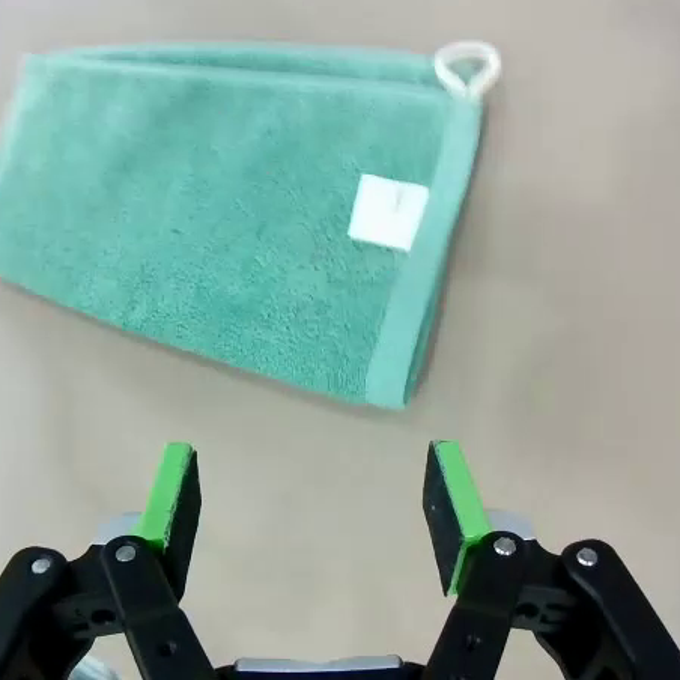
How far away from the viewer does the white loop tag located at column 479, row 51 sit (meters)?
About 0.24 meters.
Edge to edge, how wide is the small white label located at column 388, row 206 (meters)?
It's about 0.03 meters across.
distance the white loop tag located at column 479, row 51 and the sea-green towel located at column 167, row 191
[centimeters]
~19 centimeters
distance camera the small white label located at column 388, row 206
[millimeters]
It's roughly 261 millimeters from the lens.
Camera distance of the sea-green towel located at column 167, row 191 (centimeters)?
I'd estimate 31 centimeters.
